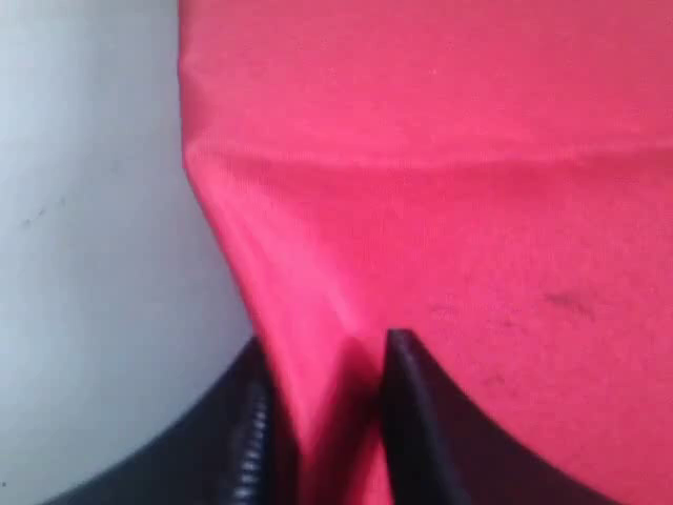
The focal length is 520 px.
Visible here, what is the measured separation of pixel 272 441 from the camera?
9.0cm

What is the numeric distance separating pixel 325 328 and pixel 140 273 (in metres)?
0.053

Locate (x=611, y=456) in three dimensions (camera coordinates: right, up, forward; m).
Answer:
(0.063, -0.052, 0.119)

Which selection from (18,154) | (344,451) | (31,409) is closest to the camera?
(344,451)

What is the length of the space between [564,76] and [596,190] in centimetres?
3.7

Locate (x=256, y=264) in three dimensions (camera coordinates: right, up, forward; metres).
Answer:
(-0.019, -0.009, 0.127)

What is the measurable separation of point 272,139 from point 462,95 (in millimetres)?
57

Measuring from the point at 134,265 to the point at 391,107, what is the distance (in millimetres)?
83

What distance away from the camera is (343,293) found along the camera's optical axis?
12.8 cm

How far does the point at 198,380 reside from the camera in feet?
0.420

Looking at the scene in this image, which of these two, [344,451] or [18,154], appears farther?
[18,154]

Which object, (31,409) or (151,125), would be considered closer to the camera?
(31,409)

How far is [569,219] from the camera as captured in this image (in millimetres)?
140

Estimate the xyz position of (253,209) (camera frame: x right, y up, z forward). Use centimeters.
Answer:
(-2.1, 0.5, 13.6)

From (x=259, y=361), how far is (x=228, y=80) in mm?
86

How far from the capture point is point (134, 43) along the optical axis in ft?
0.524

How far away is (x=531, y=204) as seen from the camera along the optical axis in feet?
0.461

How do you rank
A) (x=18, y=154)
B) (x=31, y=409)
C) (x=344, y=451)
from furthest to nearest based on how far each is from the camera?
(x=18, y=154), (x=31, y=409), (x=344, y=451)

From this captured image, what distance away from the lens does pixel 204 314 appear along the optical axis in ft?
0.434

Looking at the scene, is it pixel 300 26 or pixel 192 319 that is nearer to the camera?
pixel 192 319

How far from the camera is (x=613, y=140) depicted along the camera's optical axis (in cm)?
14.9

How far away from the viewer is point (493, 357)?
0.126 m

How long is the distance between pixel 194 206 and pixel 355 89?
5.7 centimetres
